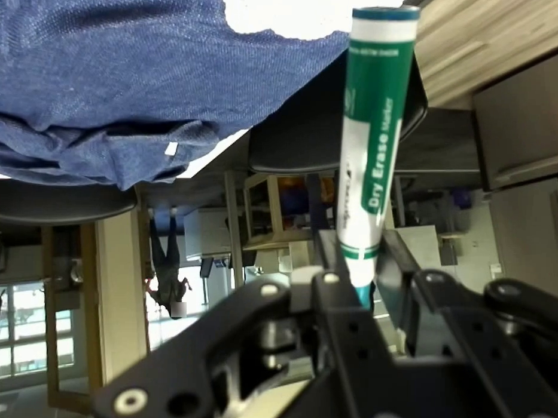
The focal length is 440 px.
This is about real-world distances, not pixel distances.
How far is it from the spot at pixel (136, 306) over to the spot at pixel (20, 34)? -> About 3.196 m
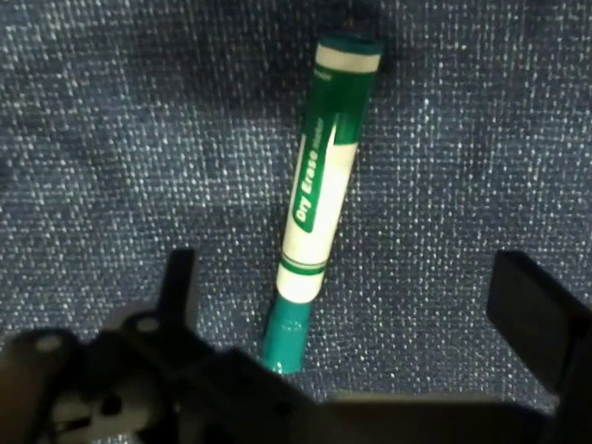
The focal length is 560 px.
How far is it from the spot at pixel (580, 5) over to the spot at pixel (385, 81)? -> About 0.063 m
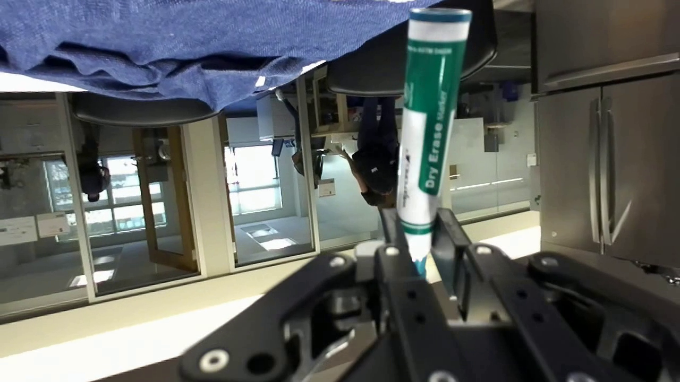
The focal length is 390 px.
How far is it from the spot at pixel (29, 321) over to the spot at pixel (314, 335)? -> About 3.697 m
